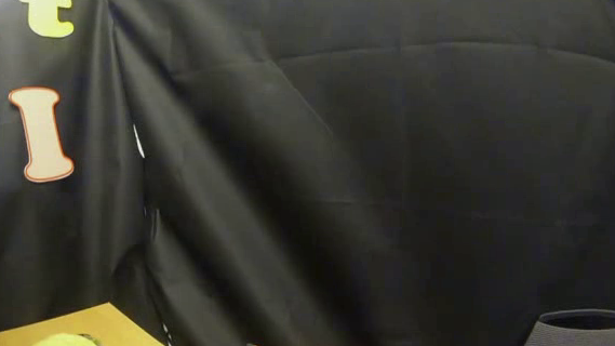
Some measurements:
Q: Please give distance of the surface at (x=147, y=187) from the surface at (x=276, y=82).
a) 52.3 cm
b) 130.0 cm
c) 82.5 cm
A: a)
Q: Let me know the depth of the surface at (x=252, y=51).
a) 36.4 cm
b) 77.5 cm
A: b)
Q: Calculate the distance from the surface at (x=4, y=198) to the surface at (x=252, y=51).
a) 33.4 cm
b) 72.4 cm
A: b)
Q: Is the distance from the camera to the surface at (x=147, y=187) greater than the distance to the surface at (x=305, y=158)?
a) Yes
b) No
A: a)
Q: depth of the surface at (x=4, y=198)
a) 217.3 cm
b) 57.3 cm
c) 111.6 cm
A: b)
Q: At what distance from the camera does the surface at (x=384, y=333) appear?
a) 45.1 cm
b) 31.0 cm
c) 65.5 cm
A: c)
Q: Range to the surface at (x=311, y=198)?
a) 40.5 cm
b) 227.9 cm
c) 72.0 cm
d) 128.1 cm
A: c)
